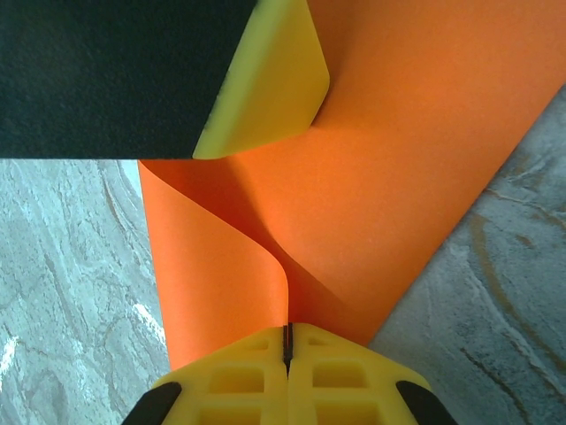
Next: the point at <169, 112> or the point at <268, 214>, which is closer to the camera? The point at <169, 112> is closest.
What distance separates the point at <295, 349> from the camera? (Unit: cm) 8 cm.
how far away is the point at <117, 401> from the camera in this shot
(Unit: cm) Roughly 14 cm from the viewpoint.
What distance separates the point at <366, 67> from the camera? (Unit: cm) Estimated at 8 cm.
I'm wondering how far the point at <268, 214> is from the point at <117, 401>. (Unit: cm) Roughly 11 cm in a straight line.
